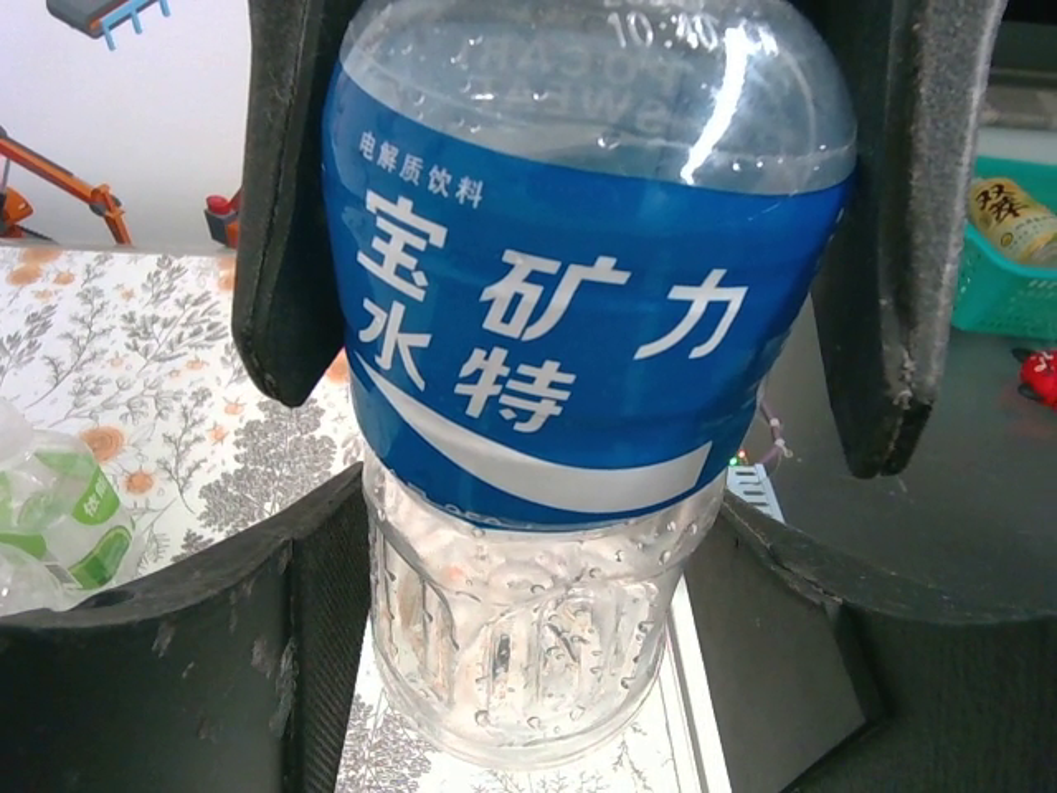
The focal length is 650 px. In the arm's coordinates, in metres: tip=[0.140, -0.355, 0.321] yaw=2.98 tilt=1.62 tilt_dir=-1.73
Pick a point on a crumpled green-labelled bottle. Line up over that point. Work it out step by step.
Crumpled green-labelled bottle: at (50, 521)
Spot straight below the gripper: (494, 789)
Error right in the image ≈ -0.257 m
Error up in the image ≈ 0.102 m
Image right, in the arm's axes = (cos(yaw), sin(yaw)) = (cos(2.98), sin(2.98)) = (-0.987, 0.161)
Image up, in the arm's axes = (-sin(yaw), cos(yaw)) = (-0.161, -0.987)
Move = error right · image right + error up · image up = -0.257 · (-0.987, 0.161) + 0.102 · (-0.161, -0.987) = (0.237, -0.142) m
New position = tip + move = (0.140, -0.355) + (0.237, -0.142) = (0.377, -0.497) m
Distance to move = √(0.237² + (-0.142)²) = 0.276 m
Already lined up (within 0.02 m)? 0.276 ≥ 0.02, so no
